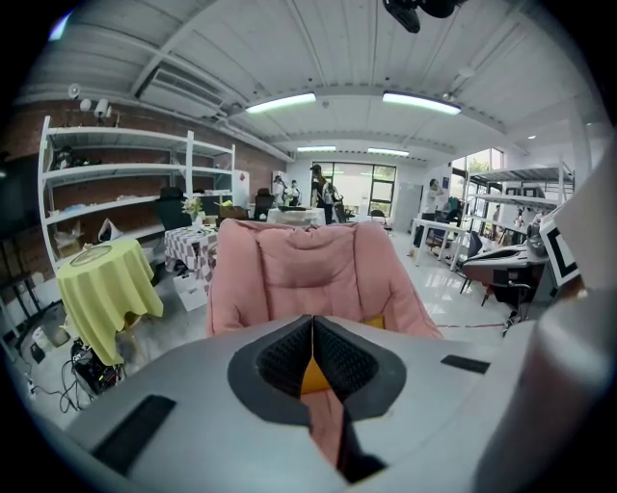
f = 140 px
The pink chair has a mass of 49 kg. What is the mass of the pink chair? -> 49 kg
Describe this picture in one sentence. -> A wide fisheye view from a gripper shows a pink padded chair in a bright room with white shelves, cloth-covered tables and a few people in the background.
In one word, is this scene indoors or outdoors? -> Indoors
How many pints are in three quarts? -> 6 pints
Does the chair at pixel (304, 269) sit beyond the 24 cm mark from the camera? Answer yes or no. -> yes
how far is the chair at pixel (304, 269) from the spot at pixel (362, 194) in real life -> 504 cm
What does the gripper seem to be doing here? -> Reaching toward a pink armchair
